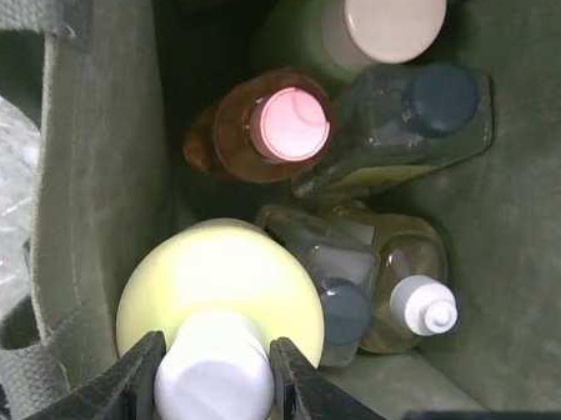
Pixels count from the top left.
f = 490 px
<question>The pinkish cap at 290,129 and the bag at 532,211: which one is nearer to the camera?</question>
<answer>The pinkish cap.</answer>
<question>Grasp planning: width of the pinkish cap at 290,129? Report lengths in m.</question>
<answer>0.032 m.</answer>
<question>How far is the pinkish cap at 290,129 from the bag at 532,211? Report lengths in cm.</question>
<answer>13.5 cm.</answer>
